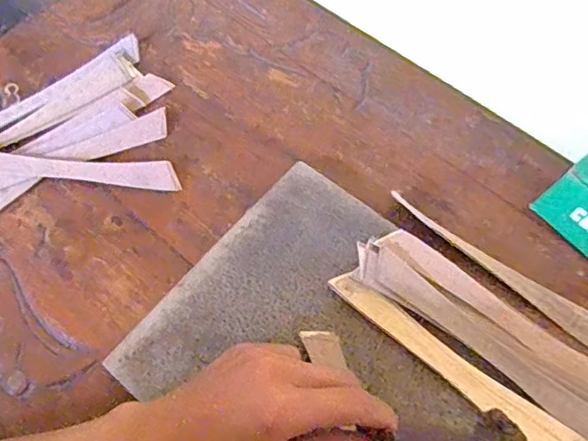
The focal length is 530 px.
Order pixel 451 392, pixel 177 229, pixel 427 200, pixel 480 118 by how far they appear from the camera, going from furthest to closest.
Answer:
pixel 480 118 → pixel 427 200 → pixel 177 229 → pixel 451 392

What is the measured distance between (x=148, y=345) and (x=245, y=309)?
7.0 centimetres

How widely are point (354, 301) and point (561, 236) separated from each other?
17.8cm

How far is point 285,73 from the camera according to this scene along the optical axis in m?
0.486

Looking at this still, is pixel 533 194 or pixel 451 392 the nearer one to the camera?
pixel 451 392

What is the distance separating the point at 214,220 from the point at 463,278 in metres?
0.182

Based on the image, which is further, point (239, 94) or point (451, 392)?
point (239, 94)

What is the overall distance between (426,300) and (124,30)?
0.349 metres

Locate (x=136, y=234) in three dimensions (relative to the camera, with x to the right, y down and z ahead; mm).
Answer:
(-119, 11, 391)

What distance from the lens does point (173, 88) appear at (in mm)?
454

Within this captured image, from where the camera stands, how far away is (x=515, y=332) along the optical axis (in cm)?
37.4

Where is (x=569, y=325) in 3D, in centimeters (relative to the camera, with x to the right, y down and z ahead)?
(19.0, 7.5, 40.6)

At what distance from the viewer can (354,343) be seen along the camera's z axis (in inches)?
14.36

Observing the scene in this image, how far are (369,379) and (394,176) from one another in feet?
0.563

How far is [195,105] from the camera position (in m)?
0.449

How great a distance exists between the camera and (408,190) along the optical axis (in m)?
0.445

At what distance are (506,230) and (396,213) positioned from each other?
8.5cm

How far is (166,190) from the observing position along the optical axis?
411 mm

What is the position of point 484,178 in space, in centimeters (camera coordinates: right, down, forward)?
(15.0, -3.3, 46.3)

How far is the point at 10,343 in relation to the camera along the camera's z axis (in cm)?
34.4

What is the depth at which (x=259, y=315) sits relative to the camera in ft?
1.190

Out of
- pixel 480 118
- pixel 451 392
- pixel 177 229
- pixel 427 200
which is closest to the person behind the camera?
pixel 451 392

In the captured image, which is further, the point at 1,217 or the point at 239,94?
the point at 239,94
